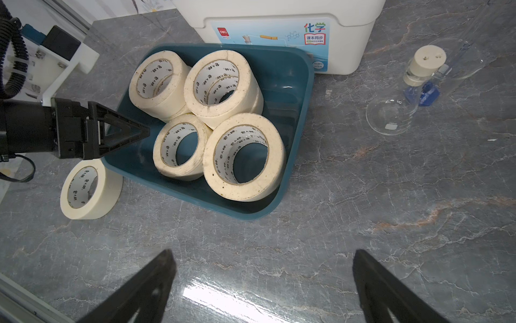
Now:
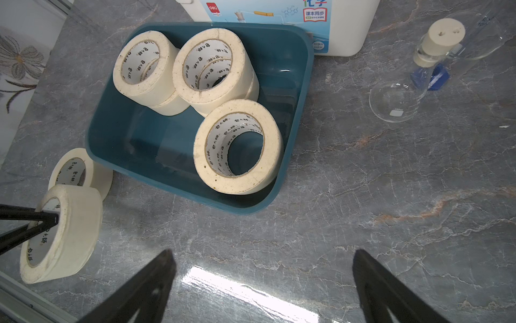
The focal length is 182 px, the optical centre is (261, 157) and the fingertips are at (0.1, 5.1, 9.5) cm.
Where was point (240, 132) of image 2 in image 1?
[245, 143]
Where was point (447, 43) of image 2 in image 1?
[431, 66]
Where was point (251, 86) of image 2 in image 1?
[256, 101]
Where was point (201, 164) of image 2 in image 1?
[209, 172]
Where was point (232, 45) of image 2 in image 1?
[239, 66]
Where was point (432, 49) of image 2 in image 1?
[419, 71]
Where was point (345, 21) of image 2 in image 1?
[342, 44]
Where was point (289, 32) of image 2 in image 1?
[291, 53]
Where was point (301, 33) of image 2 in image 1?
[302, 54]
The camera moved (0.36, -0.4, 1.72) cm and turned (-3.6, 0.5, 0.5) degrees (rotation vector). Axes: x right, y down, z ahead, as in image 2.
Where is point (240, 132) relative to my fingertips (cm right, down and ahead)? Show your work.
Same point in image 1: (245, 143)
Lens distortion: small
Without the rotation = (245, 143) rotated by (3.6, -0.5, -0.5) degrees = (243, 132)
Disparity in x = 243 - 240 = 3 px, too small to triangulate
Depth ≈ 30.0 cm
Right of the camera ≈ -3.5 cm
Down from the camera ≈ -3.9 cm
From the fingertips = (right, down, depth) - fingertips = (-3.5, -3.9, 30.0) - (0.1, 5.1, 9.5) = (-3.6, -9.0, 20.5) cm
Between the fingers? no
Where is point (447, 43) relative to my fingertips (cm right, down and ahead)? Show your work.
Same point in image 1: (431, 66)
Lens distortion: small, but non-square pixels can throw off triangulation
Depth ≈ 15.1 cm
Right of the camera ≈ 15.5 cm
Down from the camera ≈ -8.8 cm
From the fingertips = (right, down, depth) - fingertips = (15.5, -8.8, 15.1) - (0.1, 5.1, 9.5) = (15.4, -13.9, 5.6) cm
Between the fingers? no
